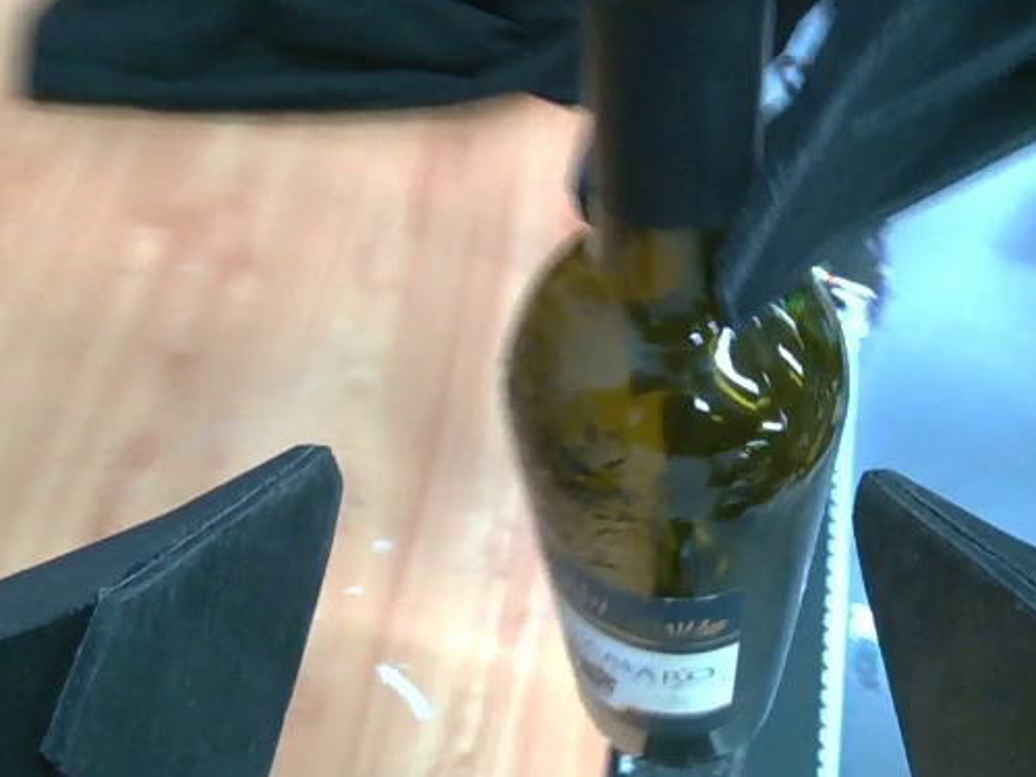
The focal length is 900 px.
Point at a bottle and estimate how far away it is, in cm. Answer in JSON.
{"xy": [674, 407], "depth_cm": 16.1}
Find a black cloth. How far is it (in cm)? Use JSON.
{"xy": [436, 13], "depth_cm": 52.9}
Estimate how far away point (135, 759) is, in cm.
8.7
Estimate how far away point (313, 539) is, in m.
0.14
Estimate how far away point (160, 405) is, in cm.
44.3
